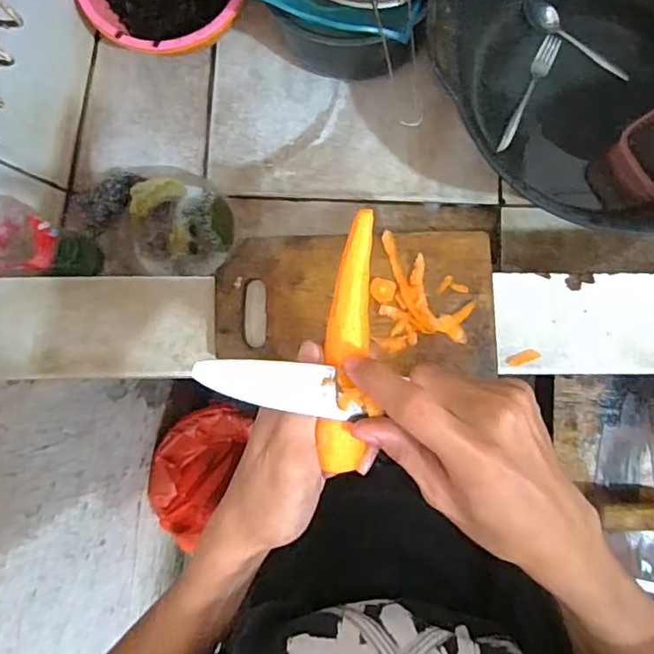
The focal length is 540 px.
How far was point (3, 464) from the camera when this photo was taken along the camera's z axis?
2.422 feet

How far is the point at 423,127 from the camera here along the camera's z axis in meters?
0.705

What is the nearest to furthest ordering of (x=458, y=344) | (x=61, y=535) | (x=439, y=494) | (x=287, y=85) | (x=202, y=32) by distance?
(x=439, y=494) → (x=458, y=344) → (x=202, y=32) → (x=287, y=85) → (x=61, y=535)

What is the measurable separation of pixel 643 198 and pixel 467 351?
1.014 ft

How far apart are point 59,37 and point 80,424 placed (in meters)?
0.564

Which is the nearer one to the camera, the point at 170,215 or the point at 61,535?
the point at 170,215

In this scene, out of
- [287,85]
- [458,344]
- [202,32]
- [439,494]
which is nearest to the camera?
[439,494]

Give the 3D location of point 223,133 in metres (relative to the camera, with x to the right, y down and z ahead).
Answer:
(-0.138, -0.270, 0.726)

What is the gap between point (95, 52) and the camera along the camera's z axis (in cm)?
73.1

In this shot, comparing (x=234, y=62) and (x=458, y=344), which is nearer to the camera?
(x=458, y=344)

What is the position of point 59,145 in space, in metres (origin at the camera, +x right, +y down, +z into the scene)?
(-0.339, -0.241, 0.707)

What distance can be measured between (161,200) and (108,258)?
116mm

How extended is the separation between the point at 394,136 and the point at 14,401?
592mm

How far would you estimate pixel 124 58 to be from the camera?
72.5cm

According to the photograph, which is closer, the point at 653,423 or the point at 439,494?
the point at 439,494

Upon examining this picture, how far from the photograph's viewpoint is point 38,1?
2.030 feet

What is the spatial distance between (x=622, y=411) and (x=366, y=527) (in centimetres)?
49.4

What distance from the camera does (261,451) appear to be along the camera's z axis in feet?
0.932

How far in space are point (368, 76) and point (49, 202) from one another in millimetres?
438

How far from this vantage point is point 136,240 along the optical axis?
0.700m

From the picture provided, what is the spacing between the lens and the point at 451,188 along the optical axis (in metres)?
0.701

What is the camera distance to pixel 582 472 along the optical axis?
76.2cm

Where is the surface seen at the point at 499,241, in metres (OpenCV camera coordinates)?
(0.229, -0.118, 0.684)
